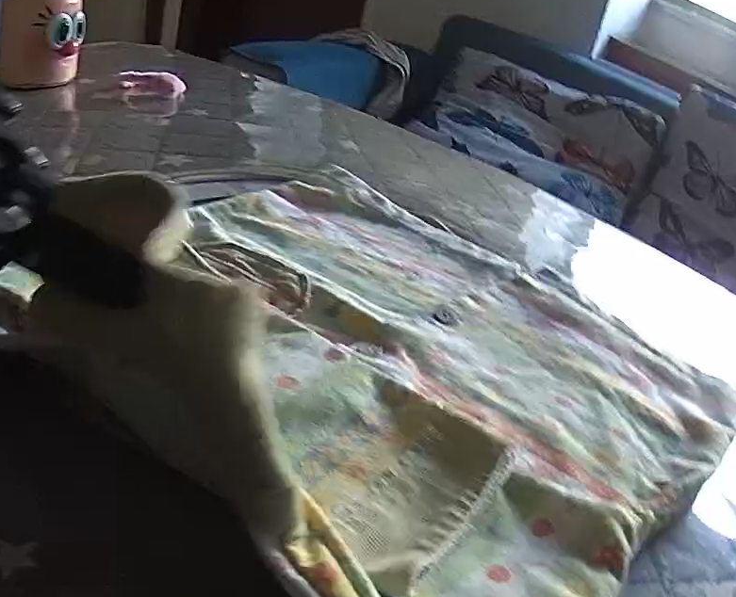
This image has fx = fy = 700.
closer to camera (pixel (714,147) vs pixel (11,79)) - pixel (11,79)
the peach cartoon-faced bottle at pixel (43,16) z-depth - 59.5 cm
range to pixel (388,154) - 63.4 cm
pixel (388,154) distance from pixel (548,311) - 26.7 cm
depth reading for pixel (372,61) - 184.3 cm
